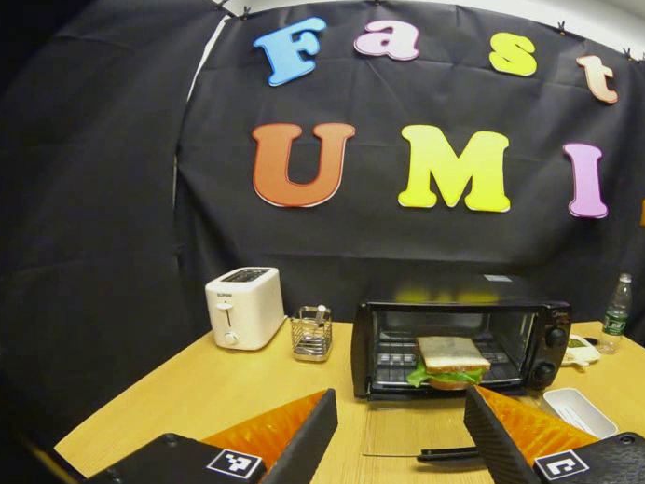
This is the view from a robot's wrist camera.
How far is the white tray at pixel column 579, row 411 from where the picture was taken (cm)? 24.1 cm
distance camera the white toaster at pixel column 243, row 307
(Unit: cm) 56.0 cm
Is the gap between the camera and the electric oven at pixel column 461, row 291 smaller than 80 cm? Yep
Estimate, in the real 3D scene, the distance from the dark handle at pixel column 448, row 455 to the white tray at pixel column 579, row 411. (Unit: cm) 22.9 cm
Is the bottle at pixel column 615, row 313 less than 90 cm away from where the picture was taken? Yep
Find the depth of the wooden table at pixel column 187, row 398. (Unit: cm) 38.8 cm
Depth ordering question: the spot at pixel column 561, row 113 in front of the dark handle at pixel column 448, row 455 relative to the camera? Nope
